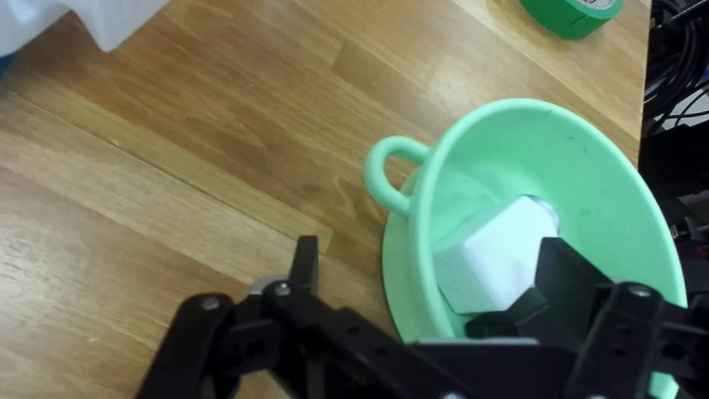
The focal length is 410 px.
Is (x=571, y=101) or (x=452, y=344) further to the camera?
(x=571, y=101)

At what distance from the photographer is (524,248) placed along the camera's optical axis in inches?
7.57

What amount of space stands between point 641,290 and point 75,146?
0.681 ft

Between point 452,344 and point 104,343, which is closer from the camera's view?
point 452,344

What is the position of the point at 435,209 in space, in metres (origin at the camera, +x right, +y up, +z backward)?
(0.045, -0.005, -0.224)

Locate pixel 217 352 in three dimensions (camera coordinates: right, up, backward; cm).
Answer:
(-3.2, -3.6, -9.6)

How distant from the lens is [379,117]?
0.228 metres

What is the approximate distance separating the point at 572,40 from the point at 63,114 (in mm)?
346

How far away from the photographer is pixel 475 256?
182mm

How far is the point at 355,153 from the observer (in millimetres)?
217

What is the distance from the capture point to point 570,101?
0.303 metres

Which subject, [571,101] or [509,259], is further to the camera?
[571,101]

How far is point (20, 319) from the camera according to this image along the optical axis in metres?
0.146

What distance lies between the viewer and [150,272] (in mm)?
166

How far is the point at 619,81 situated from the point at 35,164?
0.397m

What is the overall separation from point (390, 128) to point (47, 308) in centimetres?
17.5

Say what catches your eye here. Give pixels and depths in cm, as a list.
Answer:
- bowl [603,171]: 21.9 cm

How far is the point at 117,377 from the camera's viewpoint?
0.499ft
